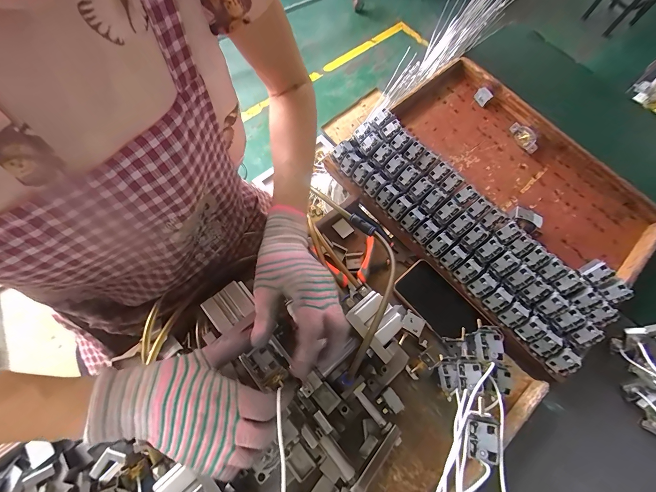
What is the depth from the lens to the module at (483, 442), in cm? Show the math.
Edges: (485, 416), (485, 462)
Actual size parallel to the image plane ≈ 4.1 cm
Size in the image = 462 - 416 = 46 px
Focal length ≈ 300 px
Distance from the camera = focal length · actual size / size in the image = 300 · 4.1 / 46 = 26.7 cm
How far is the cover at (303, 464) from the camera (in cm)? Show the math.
Edges: (290, 449), (308, 475)
Actual size parallel to the image plane ≈ 3.9 cm
Size in the image = √((308 - 290)² + (475 - 449)²) = 32 px
Distance from the camera = focal length · actual size / size in the image = 300 · 3.9 / 32 = 36.6 cm
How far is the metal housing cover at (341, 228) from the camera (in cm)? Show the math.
Edges: (337, 221), (349, 235)
Actual size parallel to the image plane ≈ 3.1 cm
Size in the image = √((349 - 337)² + (235 - 221)²) = 18 px
Distance from the camera = focal length · actual size / size in the image = 300 · 3.1 / 18 = 51.7 cm
